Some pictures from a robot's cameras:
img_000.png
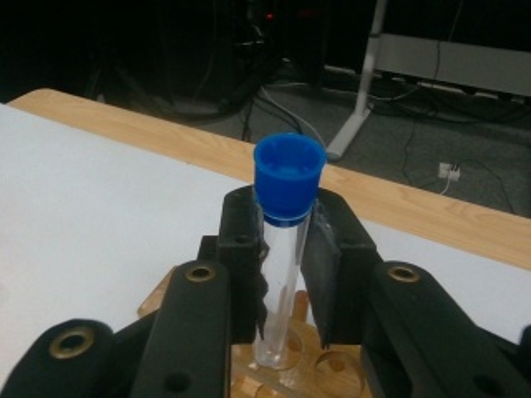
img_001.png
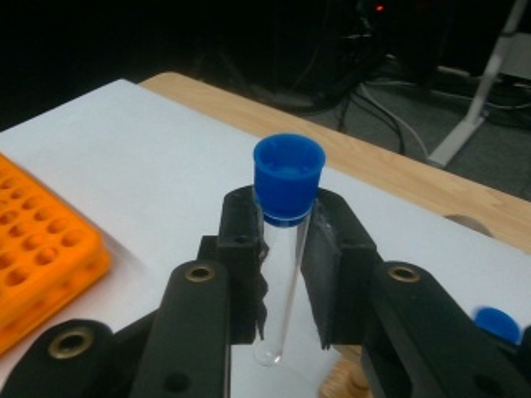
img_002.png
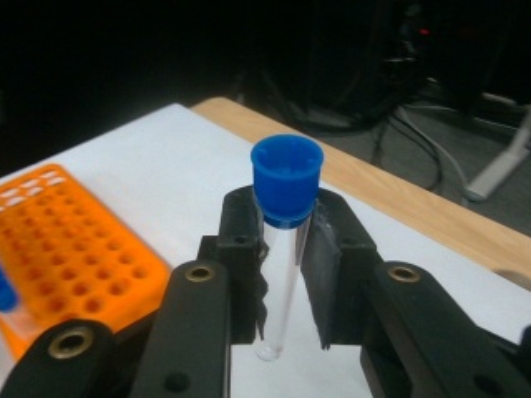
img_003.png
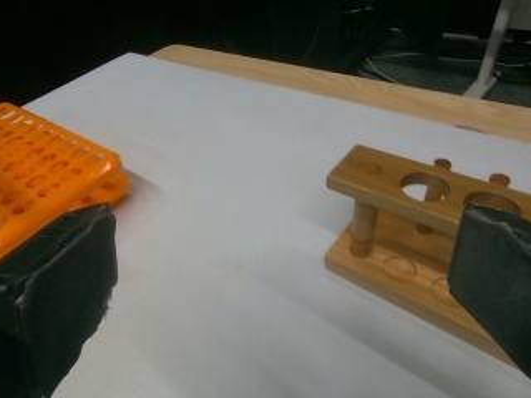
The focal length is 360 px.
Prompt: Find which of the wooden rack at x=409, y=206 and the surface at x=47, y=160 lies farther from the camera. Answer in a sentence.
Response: The surface at x=47, y=160, it's more distant.

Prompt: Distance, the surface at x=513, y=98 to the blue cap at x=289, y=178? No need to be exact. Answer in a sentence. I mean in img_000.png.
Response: I get 218 cm.

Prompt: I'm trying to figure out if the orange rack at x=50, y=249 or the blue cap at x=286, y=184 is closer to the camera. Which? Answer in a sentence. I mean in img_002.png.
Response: The blue cap is closer.

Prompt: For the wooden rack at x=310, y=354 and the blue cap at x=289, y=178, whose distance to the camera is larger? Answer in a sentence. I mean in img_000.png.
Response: That would be the wooden rack.

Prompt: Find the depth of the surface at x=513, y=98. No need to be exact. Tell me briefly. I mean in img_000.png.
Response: Depth: 183 cm.

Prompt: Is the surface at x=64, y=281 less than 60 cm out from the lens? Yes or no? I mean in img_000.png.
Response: yes

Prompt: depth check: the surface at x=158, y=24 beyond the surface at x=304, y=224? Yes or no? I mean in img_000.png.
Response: yes

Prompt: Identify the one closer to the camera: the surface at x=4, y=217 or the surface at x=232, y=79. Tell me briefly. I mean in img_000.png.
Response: the surface at x=4, y=217

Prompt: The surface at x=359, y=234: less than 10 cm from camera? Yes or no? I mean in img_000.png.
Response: yes

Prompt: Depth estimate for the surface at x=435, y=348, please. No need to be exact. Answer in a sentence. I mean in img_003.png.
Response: It's about 21 cm away.

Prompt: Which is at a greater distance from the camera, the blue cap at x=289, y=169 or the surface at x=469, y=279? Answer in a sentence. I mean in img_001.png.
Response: The surface at x=469, y=279 is further.

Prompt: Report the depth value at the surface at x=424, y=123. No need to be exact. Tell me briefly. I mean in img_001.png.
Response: 164 cm.

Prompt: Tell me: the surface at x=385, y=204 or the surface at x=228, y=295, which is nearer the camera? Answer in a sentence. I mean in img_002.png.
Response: It's the surface at x=228, y=295.

